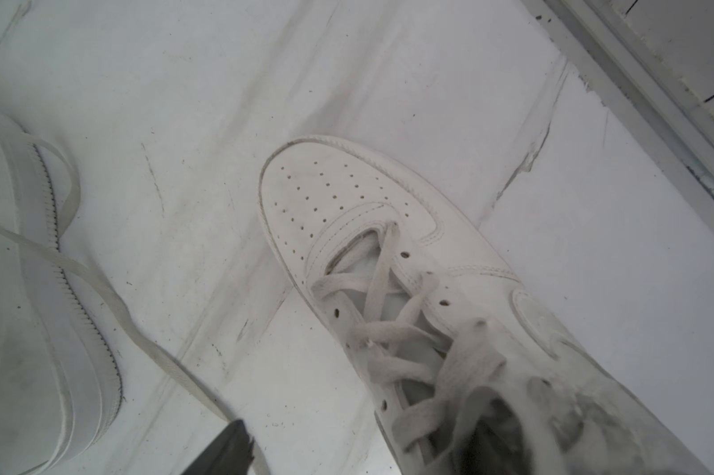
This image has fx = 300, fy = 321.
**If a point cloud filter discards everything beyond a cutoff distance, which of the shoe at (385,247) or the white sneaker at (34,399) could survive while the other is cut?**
the shoe

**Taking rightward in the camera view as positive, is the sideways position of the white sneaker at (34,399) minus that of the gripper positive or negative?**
negative

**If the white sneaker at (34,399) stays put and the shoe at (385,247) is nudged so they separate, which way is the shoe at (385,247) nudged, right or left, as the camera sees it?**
right

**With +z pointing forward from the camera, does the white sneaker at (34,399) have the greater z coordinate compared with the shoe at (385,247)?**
yes

